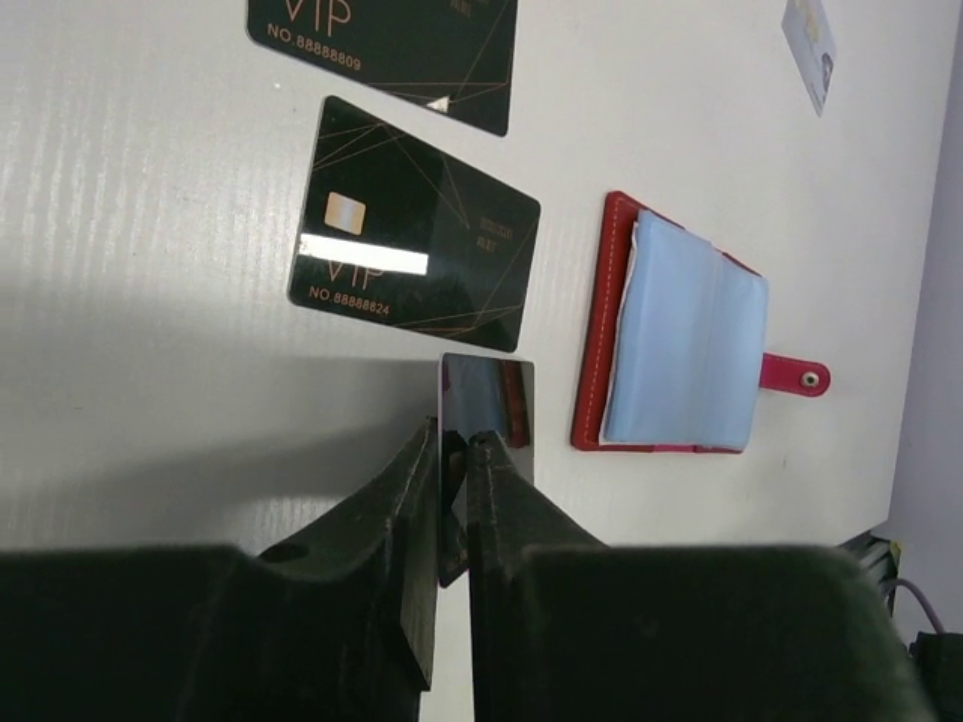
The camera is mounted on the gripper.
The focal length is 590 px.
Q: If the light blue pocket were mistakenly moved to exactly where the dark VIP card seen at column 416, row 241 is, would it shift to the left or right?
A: left
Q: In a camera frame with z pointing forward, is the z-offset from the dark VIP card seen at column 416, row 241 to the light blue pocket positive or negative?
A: positive
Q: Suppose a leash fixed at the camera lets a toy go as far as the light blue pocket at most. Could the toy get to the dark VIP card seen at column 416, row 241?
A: yes
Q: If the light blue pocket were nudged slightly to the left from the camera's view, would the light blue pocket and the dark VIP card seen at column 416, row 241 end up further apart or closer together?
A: closer together
